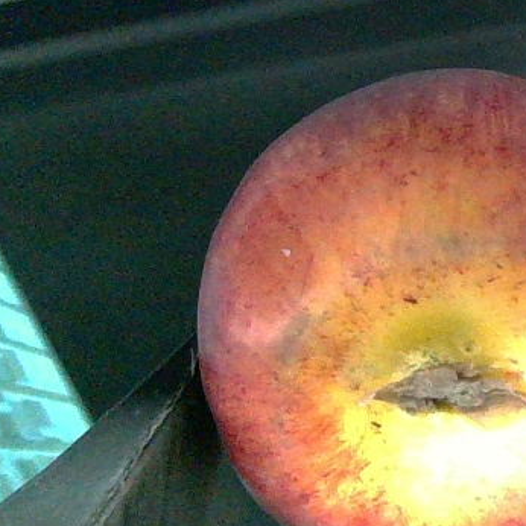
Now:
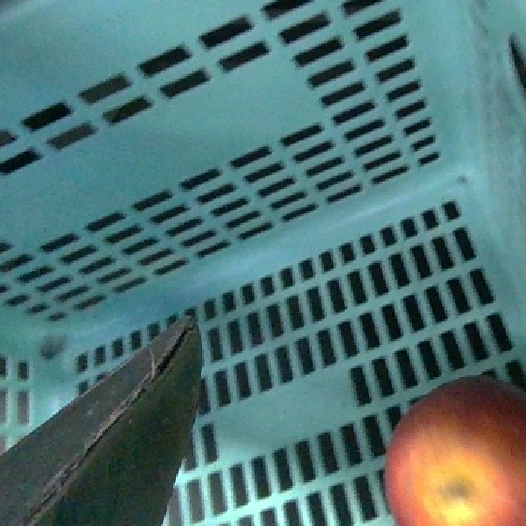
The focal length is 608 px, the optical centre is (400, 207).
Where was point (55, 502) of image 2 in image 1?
on the gripper
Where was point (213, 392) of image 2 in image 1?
out of view
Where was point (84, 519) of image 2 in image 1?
on the gripper
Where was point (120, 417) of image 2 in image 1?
on the gripper
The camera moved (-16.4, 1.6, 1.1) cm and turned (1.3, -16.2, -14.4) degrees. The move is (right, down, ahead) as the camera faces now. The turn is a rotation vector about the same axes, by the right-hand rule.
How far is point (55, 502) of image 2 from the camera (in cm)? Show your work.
Match in image 1: it moves with the camera, so can't triangulate
Estimated depth ≈ 6.3 cm
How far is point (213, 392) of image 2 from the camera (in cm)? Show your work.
Match in image 1: out of view, so can't triangulate
Estimated depth ≈ 34.3 cm
